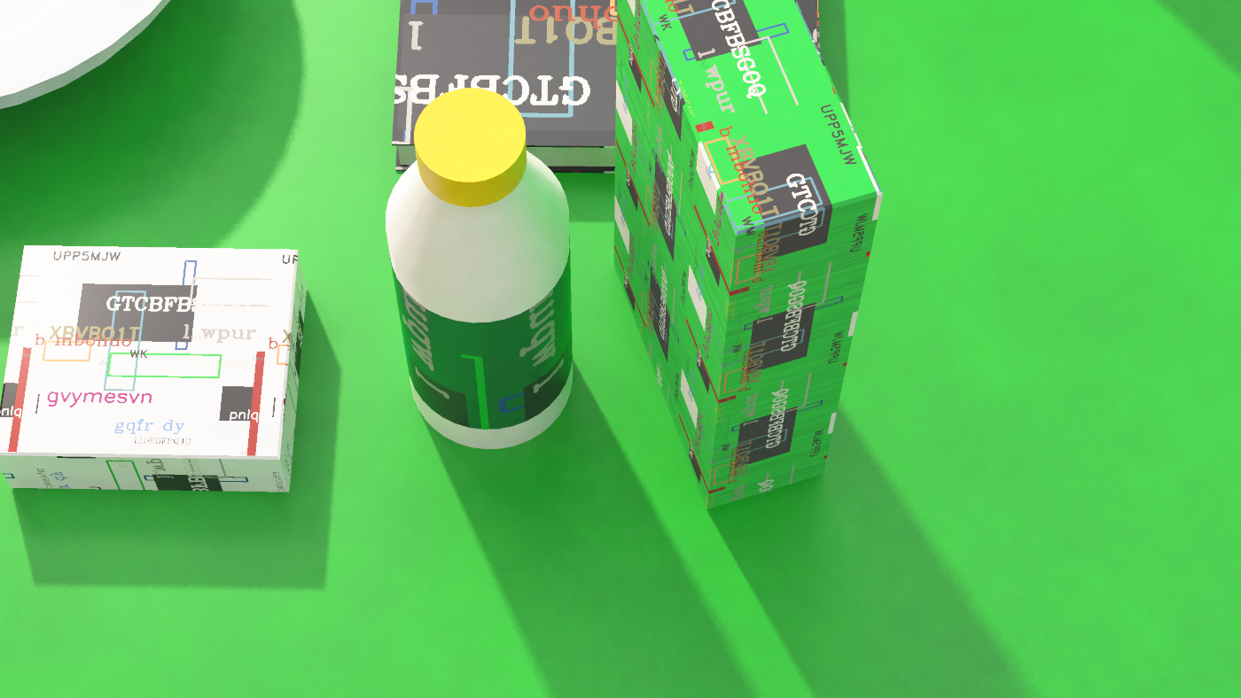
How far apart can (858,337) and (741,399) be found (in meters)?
0.11

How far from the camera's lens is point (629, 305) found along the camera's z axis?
0.76 metres

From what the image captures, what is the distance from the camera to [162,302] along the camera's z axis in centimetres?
73.5

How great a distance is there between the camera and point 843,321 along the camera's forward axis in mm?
642

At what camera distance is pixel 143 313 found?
2.405 ft

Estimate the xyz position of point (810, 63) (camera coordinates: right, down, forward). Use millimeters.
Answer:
(49, -74, 601)

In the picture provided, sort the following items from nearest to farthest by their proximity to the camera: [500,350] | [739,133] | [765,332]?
[739,133] → [765,332] → [500,350]

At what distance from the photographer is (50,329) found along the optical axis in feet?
2.40

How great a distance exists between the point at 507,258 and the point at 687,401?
9.3 cm

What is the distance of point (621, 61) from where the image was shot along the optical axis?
2.158 ft

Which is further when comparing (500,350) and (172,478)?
(172,478)

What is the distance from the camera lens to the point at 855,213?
23.17 inches

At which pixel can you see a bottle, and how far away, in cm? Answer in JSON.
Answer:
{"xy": [482, 274], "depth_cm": 64.6}

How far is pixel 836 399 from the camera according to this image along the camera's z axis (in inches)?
27.09

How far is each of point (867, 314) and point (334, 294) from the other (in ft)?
0.58

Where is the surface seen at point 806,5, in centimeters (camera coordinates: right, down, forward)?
(6.4, -11.8, 80.0)

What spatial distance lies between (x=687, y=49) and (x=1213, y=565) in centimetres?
25.4

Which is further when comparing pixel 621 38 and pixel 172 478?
pixel 172 478
